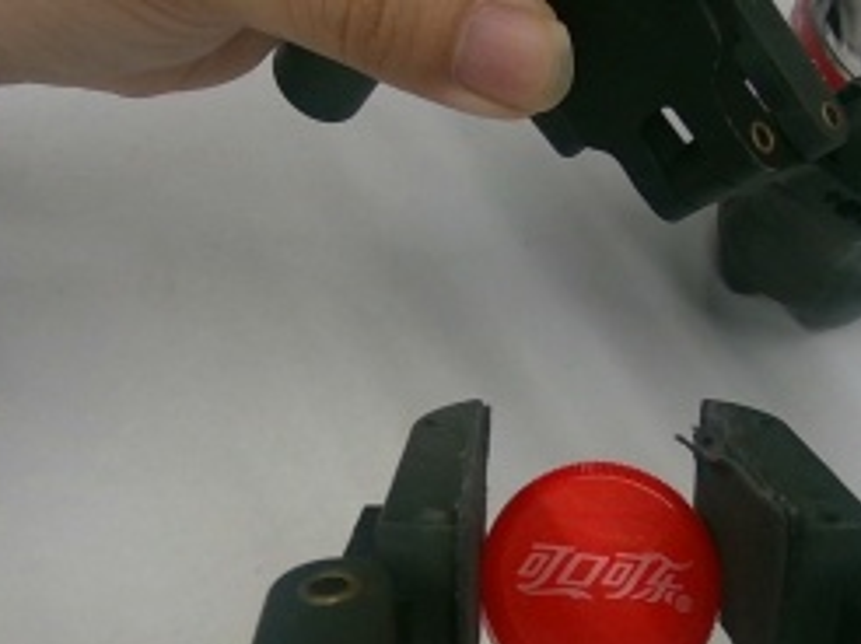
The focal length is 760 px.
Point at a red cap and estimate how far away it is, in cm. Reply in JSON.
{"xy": [600, 582], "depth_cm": 7.8}
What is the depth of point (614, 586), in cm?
7.8
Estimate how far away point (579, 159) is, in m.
0.251
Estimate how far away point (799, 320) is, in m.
0.225
